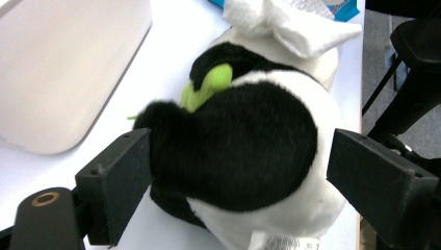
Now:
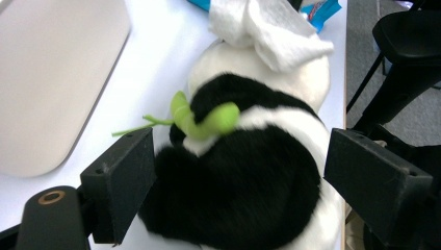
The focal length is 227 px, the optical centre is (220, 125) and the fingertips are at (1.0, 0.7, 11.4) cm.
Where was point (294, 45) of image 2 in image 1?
[325, 29]
